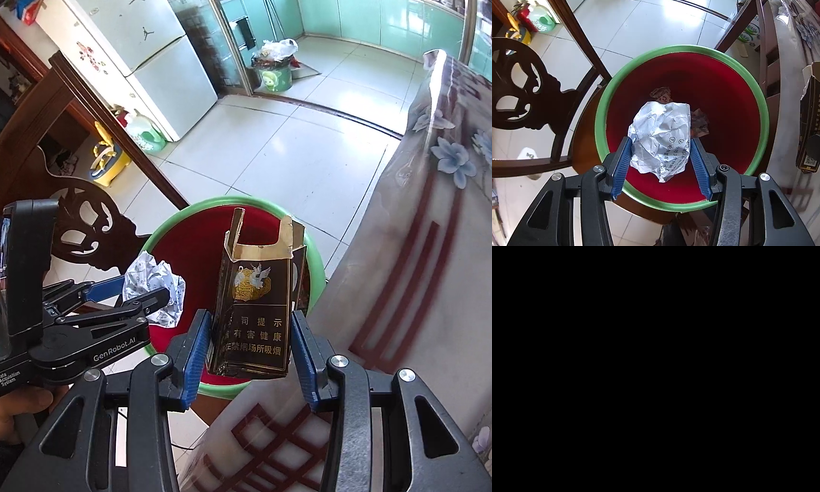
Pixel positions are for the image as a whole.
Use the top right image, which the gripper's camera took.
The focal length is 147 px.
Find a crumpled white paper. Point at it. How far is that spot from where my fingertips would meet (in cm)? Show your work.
Where the fingertips would meet: pixel (659, 139), depth ≈ 13.1 cm
Crumpled white paper: pixel (662, 133), depth ≈ 10.2 cm
Forward = object depth − fingertip depth = 10.2 − 13.1 = -2.9 cm
Right of the fingertips ≈ 0.2 cm
Down from the fingertips ≈ -1.2 cm
Distance = √(forward² + right² + down²) = √((-2.9)² + 0.2² + (-1.2)²) = 3.1 cm
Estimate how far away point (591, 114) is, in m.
0.44
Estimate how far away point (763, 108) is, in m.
0.18
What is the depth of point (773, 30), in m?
0.24
